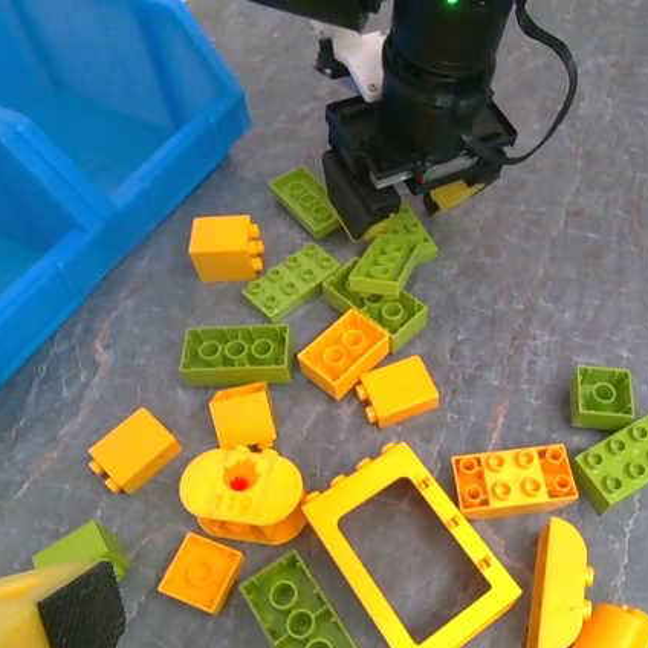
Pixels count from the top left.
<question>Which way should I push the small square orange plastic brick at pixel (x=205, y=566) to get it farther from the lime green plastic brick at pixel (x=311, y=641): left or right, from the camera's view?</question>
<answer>left</answer>
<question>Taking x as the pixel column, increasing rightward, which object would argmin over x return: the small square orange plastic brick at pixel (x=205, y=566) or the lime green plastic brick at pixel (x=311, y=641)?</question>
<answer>the small square orange plastic brick</answer>
